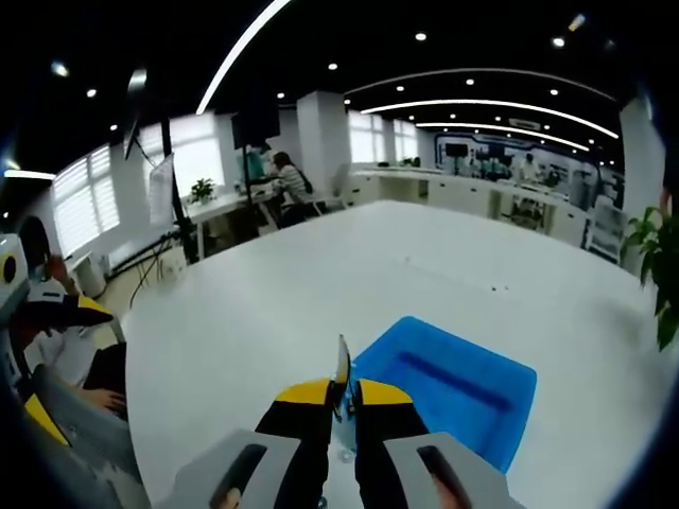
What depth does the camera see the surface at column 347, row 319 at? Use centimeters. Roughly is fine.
33 cm
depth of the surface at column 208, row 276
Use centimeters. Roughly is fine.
49 cm
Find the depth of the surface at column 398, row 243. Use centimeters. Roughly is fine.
58 cm
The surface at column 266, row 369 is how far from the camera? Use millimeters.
249 mm
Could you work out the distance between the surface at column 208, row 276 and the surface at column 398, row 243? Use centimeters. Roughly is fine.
50 cm
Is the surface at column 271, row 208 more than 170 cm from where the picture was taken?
yes
